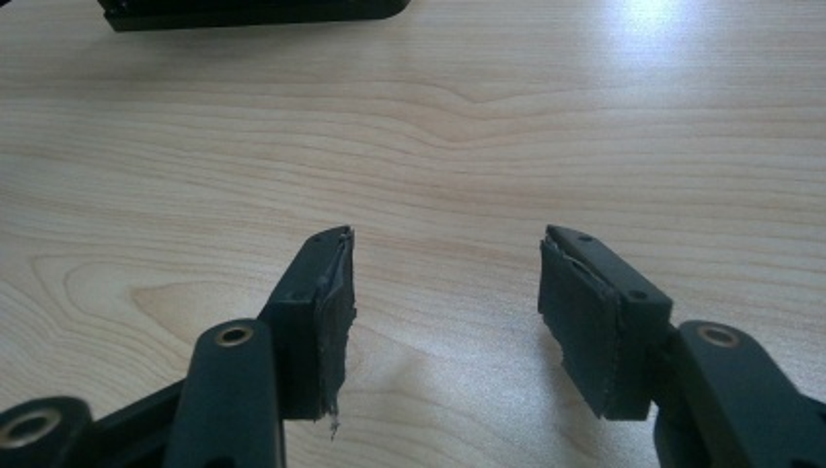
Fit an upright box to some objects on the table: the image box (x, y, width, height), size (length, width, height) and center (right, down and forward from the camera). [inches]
- black plastic object: [538, 226, 134, 193]; [1.9, 0.7, 1.4]; [1.7, 0.7, 4.0] in

